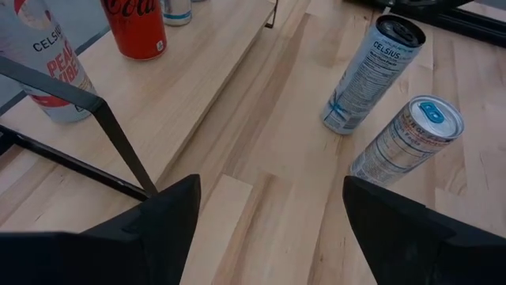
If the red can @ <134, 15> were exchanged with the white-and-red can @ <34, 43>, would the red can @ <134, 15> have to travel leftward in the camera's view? yes
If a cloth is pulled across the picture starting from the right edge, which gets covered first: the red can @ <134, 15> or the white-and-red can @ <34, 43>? the red can
